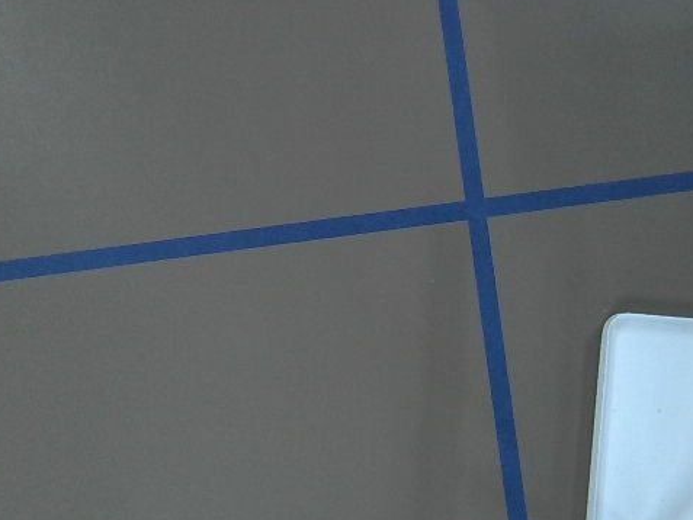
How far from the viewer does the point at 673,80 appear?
1.161 feet

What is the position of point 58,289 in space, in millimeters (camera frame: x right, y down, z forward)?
(-147, 15, 352)

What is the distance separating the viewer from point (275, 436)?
346 mm

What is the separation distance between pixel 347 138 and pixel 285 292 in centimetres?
8.6

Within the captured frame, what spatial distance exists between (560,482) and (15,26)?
0.368 meters

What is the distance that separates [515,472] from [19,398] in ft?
0.840

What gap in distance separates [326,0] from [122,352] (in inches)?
8.29

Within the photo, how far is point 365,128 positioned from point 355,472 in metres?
0.178

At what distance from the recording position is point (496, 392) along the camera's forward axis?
0.345 metres

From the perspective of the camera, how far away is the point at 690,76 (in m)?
0.354

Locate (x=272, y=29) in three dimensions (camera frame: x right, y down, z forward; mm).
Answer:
(-38, -120, 359)

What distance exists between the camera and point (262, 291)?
351 millimetres

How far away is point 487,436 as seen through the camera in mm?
344

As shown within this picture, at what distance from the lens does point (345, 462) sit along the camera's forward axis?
0.344 metres

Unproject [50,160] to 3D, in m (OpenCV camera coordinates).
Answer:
(-0.152, -0.051, 0.356)

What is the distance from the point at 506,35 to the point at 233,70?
144 mm

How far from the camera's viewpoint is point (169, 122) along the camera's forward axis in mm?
357

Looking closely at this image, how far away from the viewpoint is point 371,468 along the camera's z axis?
0.344m
